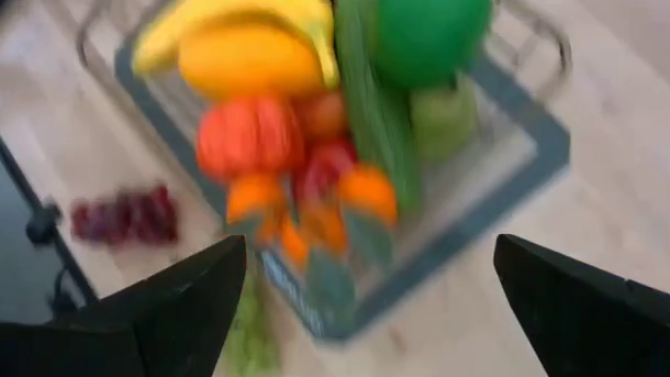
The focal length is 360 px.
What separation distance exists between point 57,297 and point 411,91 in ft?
1.461

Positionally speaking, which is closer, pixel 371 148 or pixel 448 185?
pixel 371 148

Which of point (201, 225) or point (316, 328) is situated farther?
point (201, 225)

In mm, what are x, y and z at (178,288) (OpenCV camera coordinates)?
(-31, 20, 70)

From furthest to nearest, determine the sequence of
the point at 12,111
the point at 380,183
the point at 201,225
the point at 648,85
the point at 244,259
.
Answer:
the point at 12,111
the point at 201,225
the point at 648,85
the point at 380,183
the point at 244,259

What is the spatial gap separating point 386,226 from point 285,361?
8.82 inches

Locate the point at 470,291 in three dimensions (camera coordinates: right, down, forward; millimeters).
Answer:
(118, 90, 309)

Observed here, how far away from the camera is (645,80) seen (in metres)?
0.279

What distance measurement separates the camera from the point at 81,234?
37.4 cm

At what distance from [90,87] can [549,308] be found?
0.511 metres

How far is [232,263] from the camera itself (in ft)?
0.310

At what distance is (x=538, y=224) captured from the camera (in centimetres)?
29.6

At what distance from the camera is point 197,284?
7.6 cm

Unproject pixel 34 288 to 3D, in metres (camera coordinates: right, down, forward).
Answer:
(-0.373, 0.124, 0.437)

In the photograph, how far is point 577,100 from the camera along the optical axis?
29.1cm

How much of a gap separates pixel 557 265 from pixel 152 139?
0.418m

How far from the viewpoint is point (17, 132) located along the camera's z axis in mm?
456

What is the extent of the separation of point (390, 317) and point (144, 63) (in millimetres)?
309

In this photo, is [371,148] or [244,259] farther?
[371,148]

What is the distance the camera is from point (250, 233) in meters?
0.220

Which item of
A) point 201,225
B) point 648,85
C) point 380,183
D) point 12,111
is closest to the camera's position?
point 380,183

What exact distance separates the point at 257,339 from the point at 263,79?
226 mm

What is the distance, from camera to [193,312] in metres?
0.075
